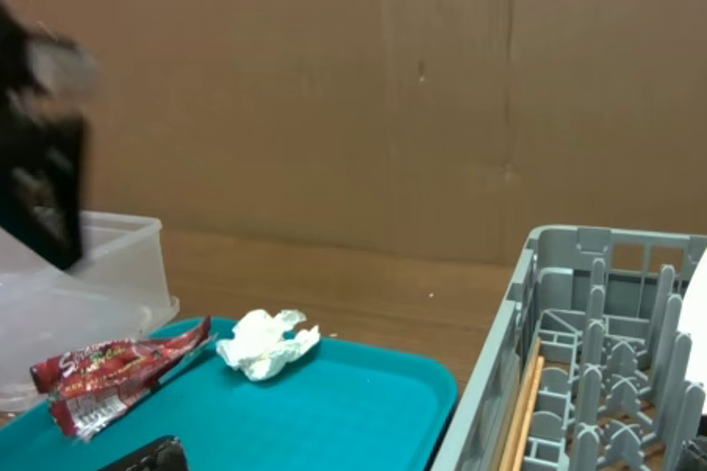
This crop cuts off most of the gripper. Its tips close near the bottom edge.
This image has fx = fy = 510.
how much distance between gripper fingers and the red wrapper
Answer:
The fingertips are 38.3 centimeters from the red wrapper.
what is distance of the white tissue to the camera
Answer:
Roughly 41.8 centimeters from the viewpoint.
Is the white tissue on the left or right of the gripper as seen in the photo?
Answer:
left
